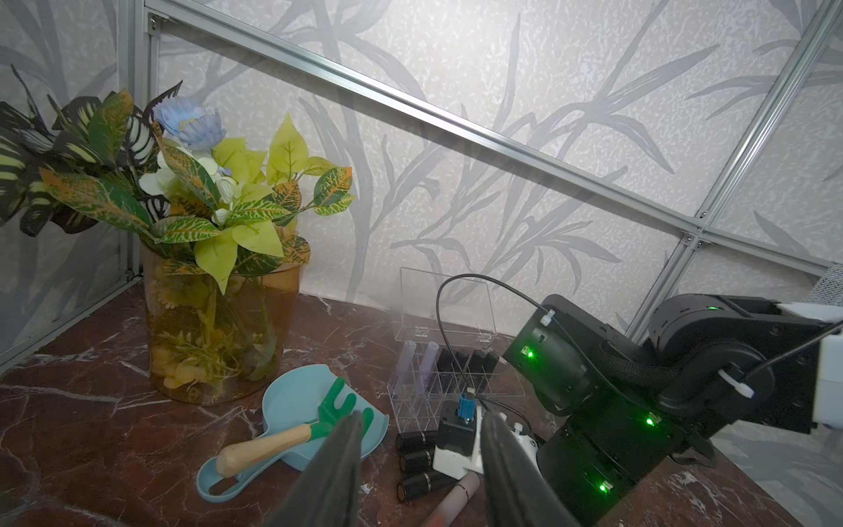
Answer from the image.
<question>How much do the fingers need to go left or right to get in line with the amber vase?</question>
<answer>left by 22.5 centimeters</answer>
<question>Going 28 centimeters along the direction the fingers point: short of the amber vase still?</question>
<answer>no</answer>
